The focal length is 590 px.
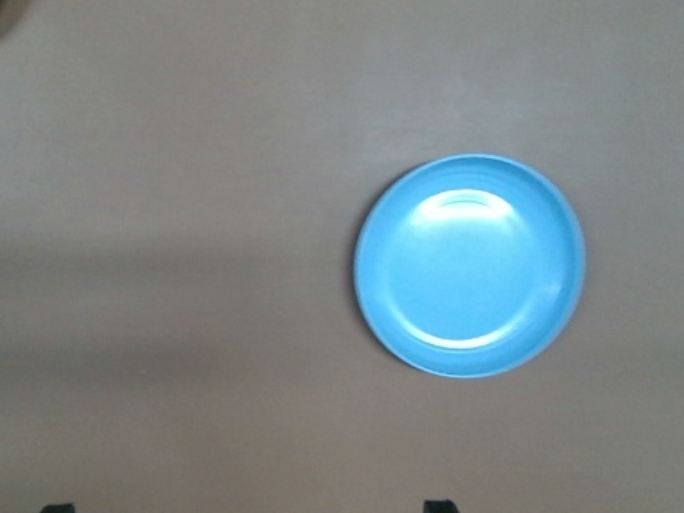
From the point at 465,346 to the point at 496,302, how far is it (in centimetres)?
4.9

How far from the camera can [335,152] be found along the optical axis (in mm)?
530

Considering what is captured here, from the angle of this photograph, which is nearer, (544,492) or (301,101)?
(301,101)

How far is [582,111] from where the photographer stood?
1.778 feet

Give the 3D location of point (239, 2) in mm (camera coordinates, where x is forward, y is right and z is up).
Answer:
(511, -89, 217)

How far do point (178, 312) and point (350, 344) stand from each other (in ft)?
0.534

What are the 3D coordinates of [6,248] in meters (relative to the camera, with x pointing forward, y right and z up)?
(0.517, -0.309, 0.008)

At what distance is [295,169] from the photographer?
52.9 centimetres

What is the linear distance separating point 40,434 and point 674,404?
611 millimetres

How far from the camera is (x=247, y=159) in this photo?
1.722 ft

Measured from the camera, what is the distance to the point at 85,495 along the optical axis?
547 mm

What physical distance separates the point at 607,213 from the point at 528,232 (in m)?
0.075

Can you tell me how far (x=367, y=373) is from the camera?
0.553 metres

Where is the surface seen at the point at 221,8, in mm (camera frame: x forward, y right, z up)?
(511, -105, 212)

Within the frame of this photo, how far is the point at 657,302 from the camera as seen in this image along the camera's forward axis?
56.5cm

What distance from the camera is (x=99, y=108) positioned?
511 mm

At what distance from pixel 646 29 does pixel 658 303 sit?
9.49 inches

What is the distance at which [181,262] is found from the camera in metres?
0.530

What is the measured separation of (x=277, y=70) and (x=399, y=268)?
0.204m
